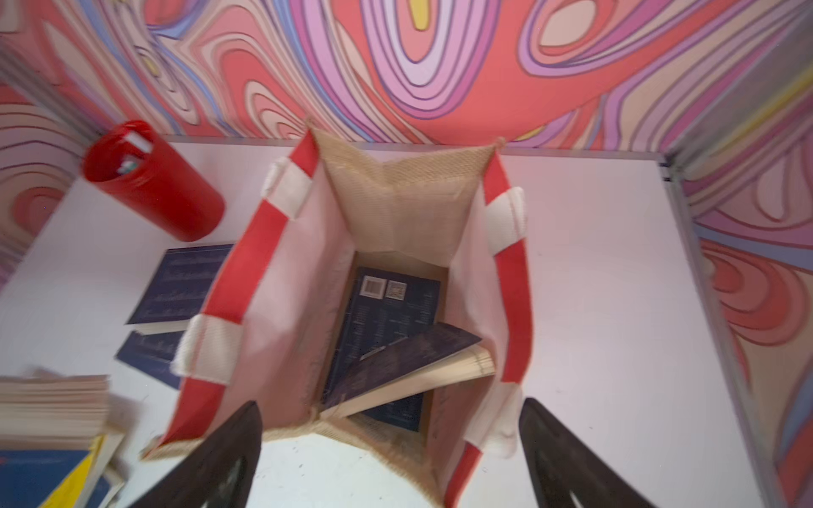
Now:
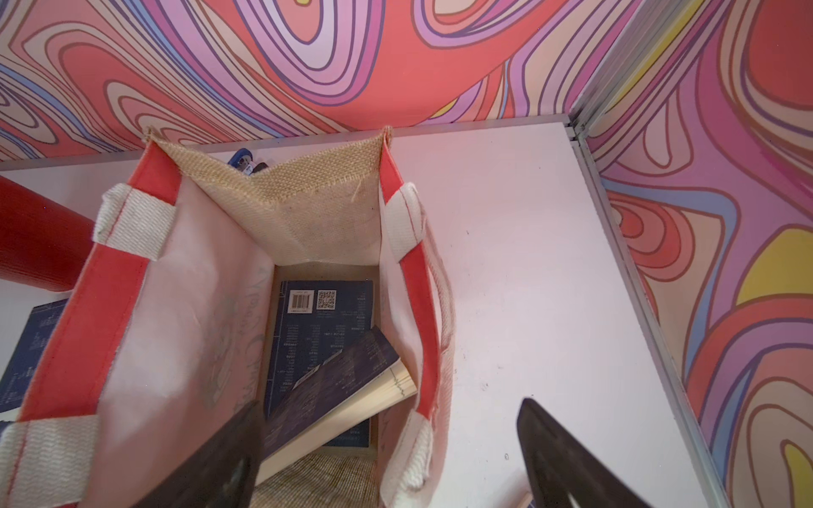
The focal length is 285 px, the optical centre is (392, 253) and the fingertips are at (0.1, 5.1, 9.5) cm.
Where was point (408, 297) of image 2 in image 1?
[499, 288]
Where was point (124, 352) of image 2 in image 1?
[263, 286]
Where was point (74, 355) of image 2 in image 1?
[237, 277]
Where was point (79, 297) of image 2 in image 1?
[245, 235]
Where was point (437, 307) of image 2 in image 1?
[532, 298]
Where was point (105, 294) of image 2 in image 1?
[260, 237]
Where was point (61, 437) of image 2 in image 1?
[223, 334]
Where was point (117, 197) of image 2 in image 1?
[281, 165]
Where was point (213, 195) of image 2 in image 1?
[335, 178]
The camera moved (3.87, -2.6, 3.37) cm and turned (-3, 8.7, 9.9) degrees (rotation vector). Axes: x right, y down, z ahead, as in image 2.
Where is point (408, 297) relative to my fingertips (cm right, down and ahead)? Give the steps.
In image 1: (499, 288)
Lens distortion: small
Corrected for the turn = (499, 288) rotated by (3, -8.7, -9.9) degrees = (455, 257)
Shift in x = 455 − 408 = 47 px
Pixels from centre = 455 − 392 = 63 px
Depth = (focal length × move right − pixels from centre × move ahead) ÷ shift = (285 × 3.87 − 63 × 3.37) ÷ 47 = (1102.95 − 212.31) ÷ 47 = 890.64 ÷ 47 = 18.9 cm
Right of the camera ≈ 1.1 cm
Down from the camera ≈ 2.7 cm
Offset = (right, down, depth) − fingertips = (1.1, 2.7, 18.9) − (0.1, 5.1, 9.5) = (1.0, -2.4, 9.4) cm
Would the fingertips close on that exact spot? no
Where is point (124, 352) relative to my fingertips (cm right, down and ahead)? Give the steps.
In image 1: (263, 286)
Lens distortion: small
Corrected for the turn = (263, 286) rotated by (3, -8.7, -9.9) degrees = (215, 300)
Shift in x = 215 − 124 = 91 px
Pixels from centre = 215 − 392 = -177 px
Depth = (focal length × move right − pixels from centre × move ahead) ÷ shift = (285 × 3.87 − (-177) × 3.37) ÷ 91 = (1102.95 − (-596.49)) ÷ 91 = 1699.44 ÷ 91 = 18.7 cm
Right of the camera ≈ -17.6 cm
Down from the camera ≈ 6.1 cm
Offset = (right, down, depth) − fingertips = (-17.6, 6.1, 18.7) − (0.1, 5.1, 9.5) = (-17.7, 1.0, 9.2) cm
Would the fingertips close on that exact spot? no
